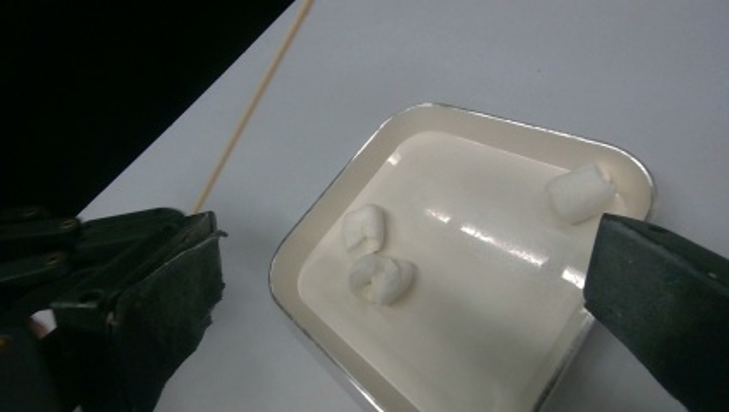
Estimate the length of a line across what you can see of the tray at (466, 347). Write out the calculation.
True size ~ 14.9 cm
Edge pixels: (329, 187), (586, 325)
Apparent size = sqrt((586 - 329)**2 + (325 - 187)**2) = 292 px
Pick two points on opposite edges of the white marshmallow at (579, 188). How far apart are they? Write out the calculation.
True size ~ 2.2 cm
Edge pixels: (571, 170), (592, 215)
Apparent size = sqrt((592 - 571)**2 + (215 - 170)**2) = 50 px
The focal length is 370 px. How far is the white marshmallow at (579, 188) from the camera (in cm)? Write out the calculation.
Depth = focal length * true size / apparent size = 370 * 2.2 / 50 = 16.3 cm
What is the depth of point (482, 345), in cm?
15.9
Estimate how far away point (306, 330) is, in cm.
18.1
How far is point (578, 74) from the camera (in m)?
0.217
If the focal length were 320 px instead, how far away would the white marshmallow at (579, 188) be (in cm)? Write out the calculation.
Depth = focal length * true size / apparent size = 320 * 2.2 / 50 = 14.1 cm
